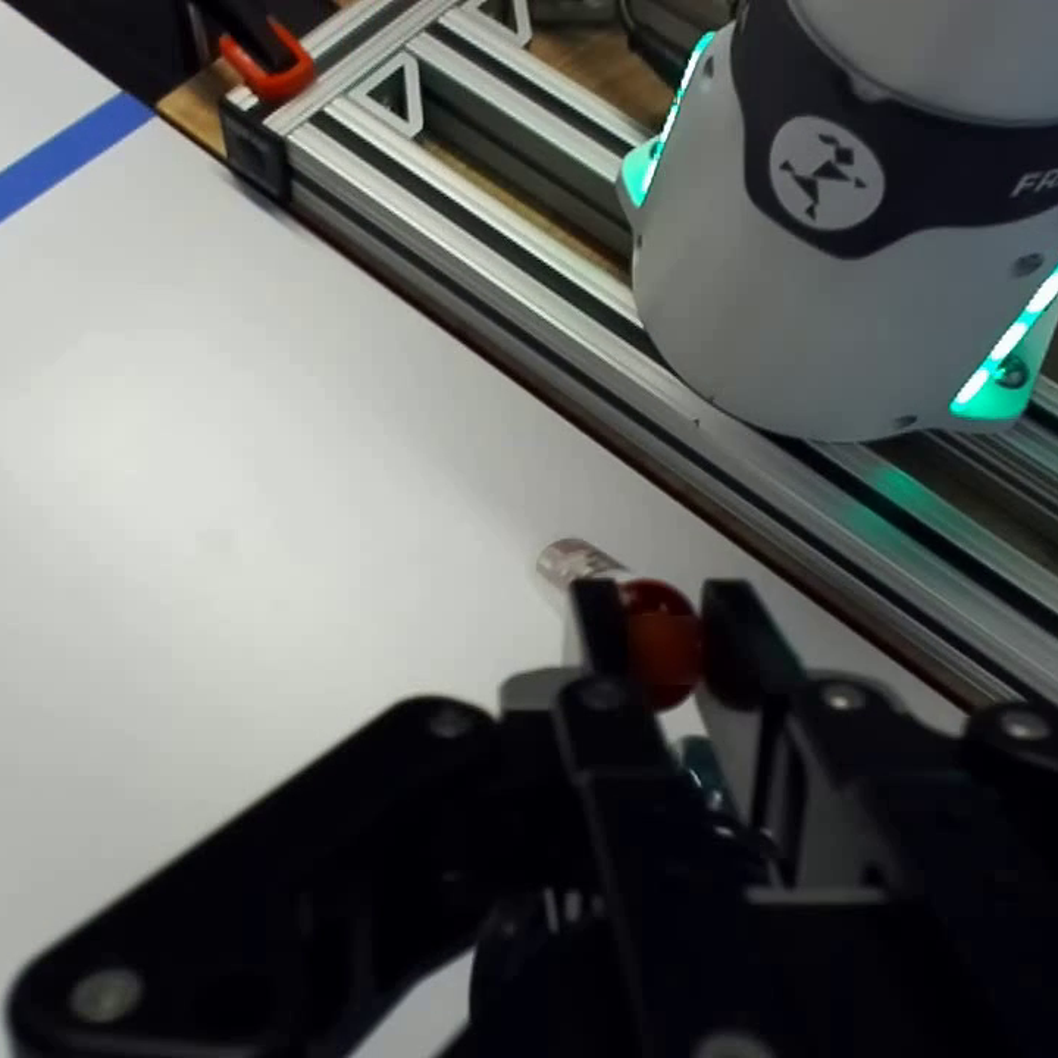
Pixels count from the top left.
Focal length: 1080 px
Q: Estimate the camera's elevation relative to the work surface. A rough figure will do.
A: 0.38 m
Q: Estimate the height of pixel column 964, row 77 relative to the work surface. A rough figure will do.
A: 0.20 m
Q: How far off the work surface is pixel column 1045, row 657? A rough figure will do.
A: 0.04 m
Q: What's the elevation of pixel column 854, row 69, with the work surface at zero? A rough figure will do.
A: 0.18 m
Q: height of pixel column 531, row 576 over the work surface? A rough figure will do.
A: 0.00 m
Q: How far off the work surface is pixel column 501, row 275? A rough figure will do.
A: 0.03 m
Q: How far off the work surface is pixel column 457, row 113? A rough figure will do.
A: 0.02 m
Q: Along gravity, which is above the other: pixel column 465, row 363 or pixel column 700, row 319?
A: pixel column 700, row 319
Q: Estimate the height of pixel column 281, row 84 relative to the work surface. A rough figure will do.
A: 0.04 m
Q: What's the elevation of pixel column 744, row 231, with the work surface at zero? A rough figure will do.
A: 0.11 m
